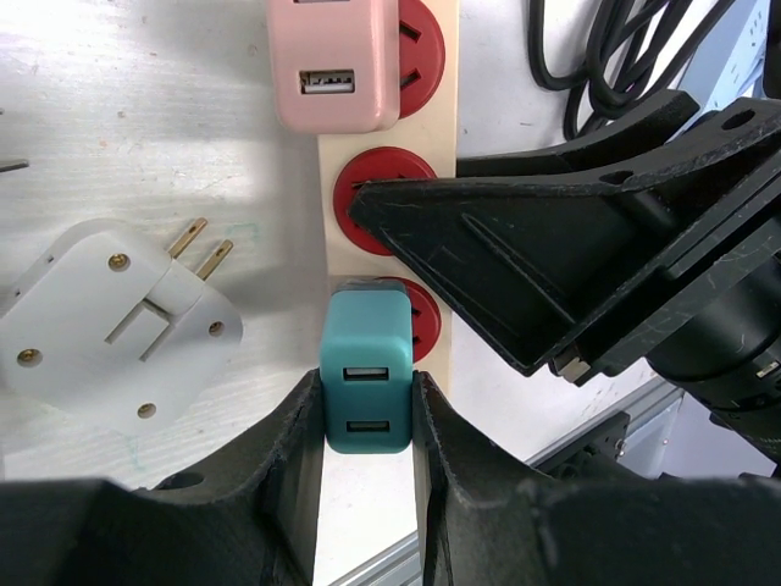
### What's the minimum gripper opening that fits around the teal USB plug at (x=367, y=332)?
Something like 0.025m.

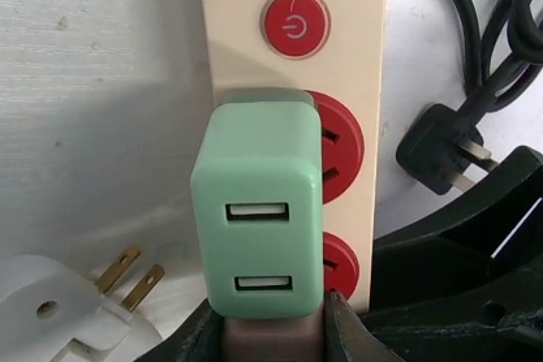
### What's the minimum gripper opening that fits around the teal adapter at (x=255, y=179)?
Something like 0.027m.

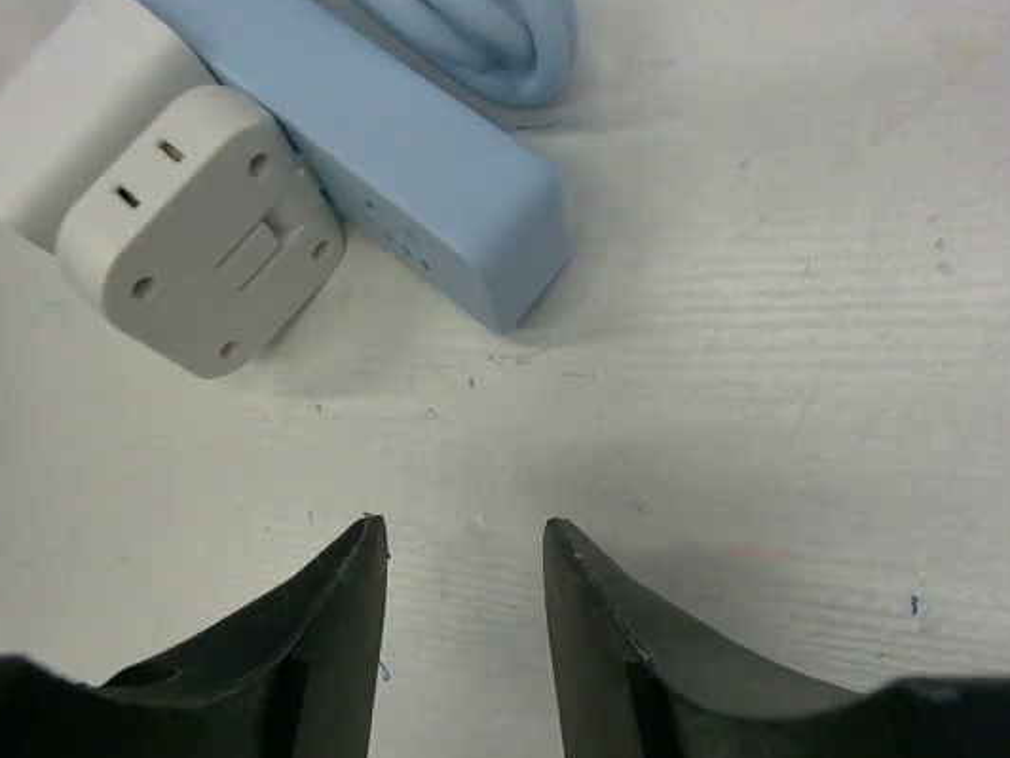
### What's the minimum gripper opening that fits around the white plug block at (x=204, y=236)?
Something like 0.054m.

